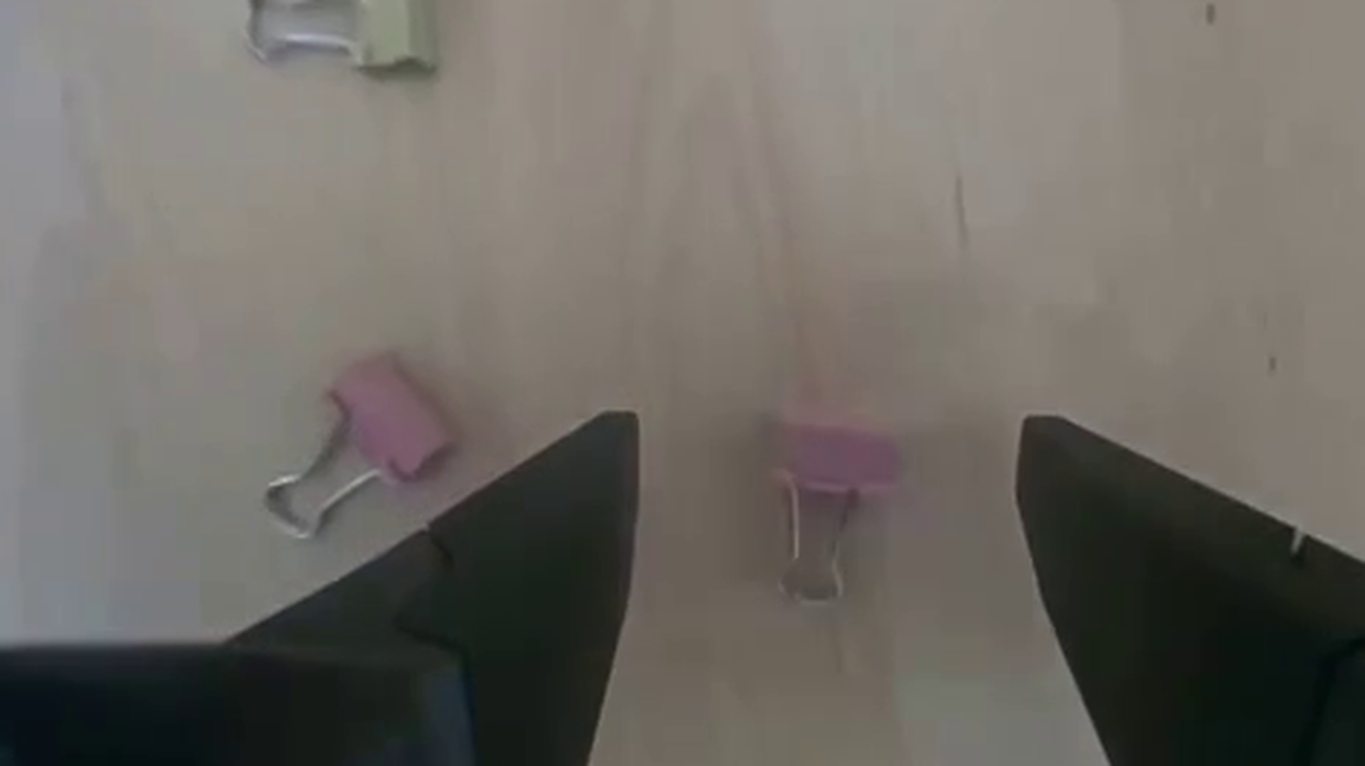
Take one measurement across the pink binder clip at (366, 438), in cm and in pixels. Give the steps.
True size ≈ 2.5 cm
Opposite edges: (271, 517), (421, 394)
Size in pixels = √((421 − 271)² + (517 − 394)²) = 194 px
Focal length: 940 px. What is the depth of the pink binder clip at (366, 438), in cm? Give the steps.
Distance from the camera = focal length × true size / size in pixels = 940 × 2.5 / 194 = 12.1 cm
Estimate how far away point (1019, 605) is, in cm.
12.0
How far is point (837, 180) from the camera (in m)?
0.121
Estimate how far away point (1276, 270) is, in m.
0.120
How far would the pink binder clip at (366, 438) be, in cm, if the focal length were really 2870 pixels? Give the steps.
Distance from the camera = focal length × true size / size in pixels = 2870 × 2.5 / 194 = 37.0 cm
